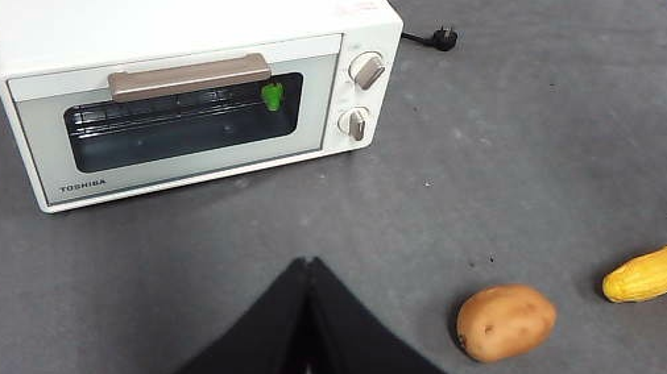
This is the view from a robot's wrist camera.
Distance from the fingertips to the bar handle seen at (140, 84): 401 mm.
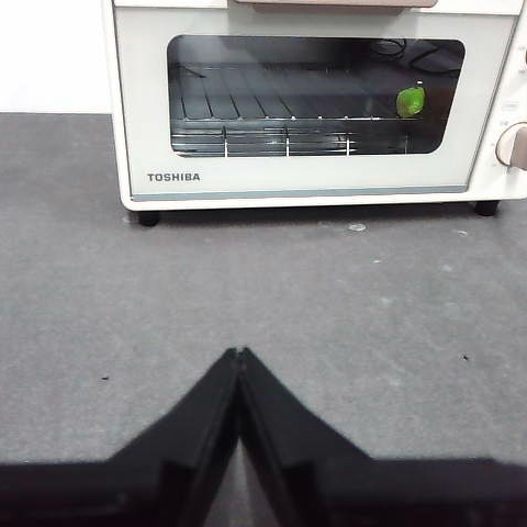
Distance from the fingertips to the oven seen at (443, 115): 359 mm.
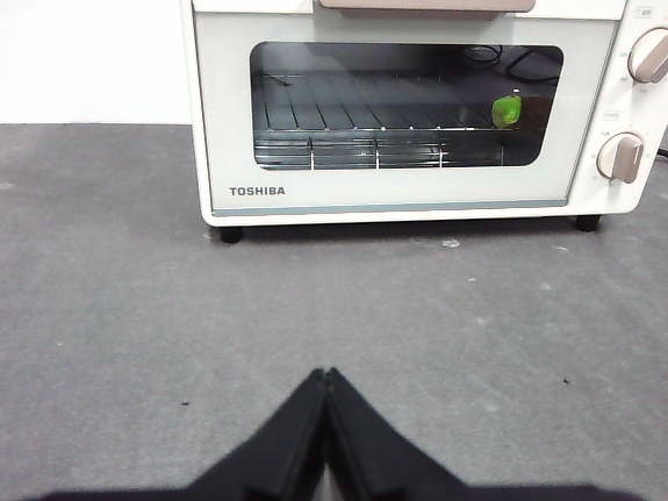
Distance from the fingertips to the oven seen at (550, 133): 361 mm.
